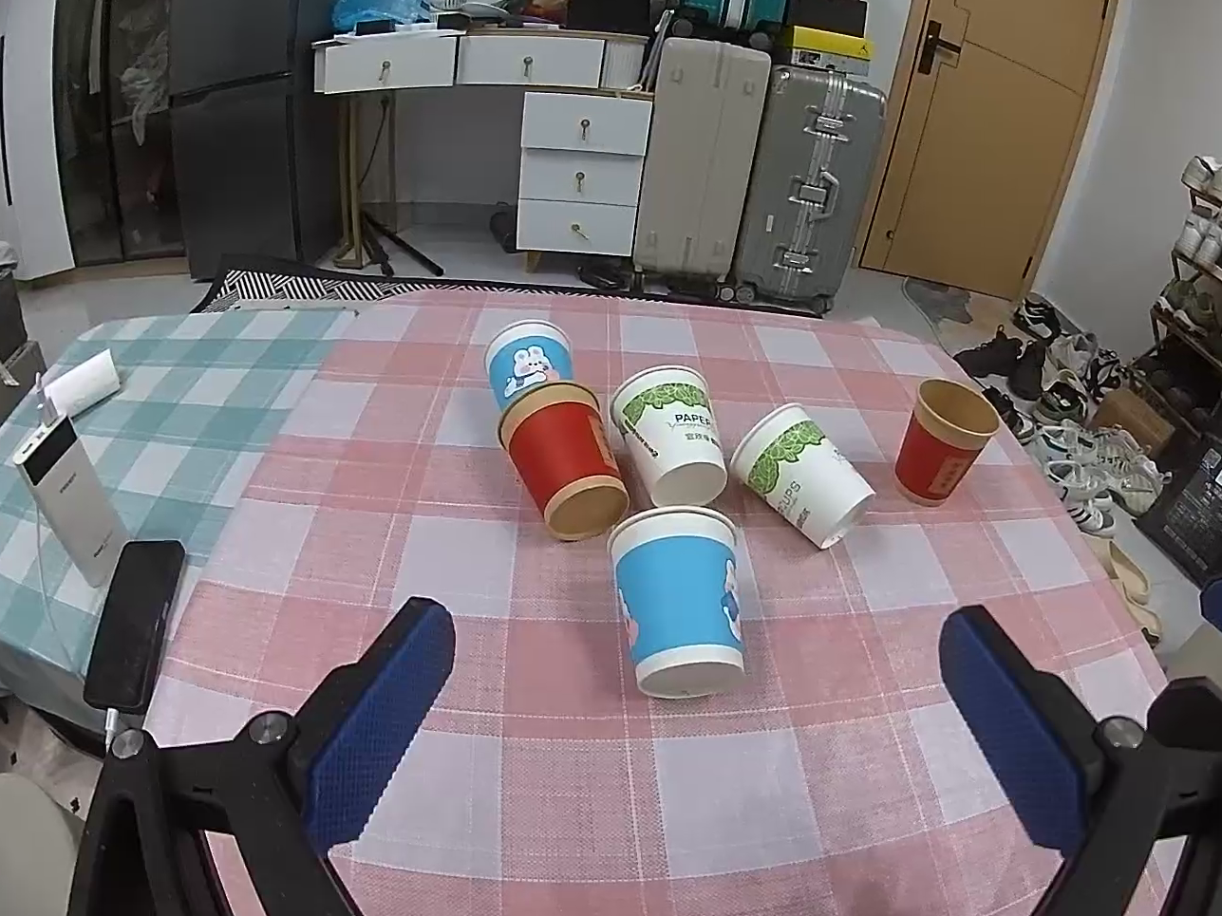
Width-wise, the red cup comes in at 6.5 centimeters.
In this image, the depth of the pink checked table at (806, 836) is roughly 24.8 centimeters.
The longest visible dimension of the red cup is 10.8 centimeters.
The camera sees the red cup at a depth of 36.8 centimeters.
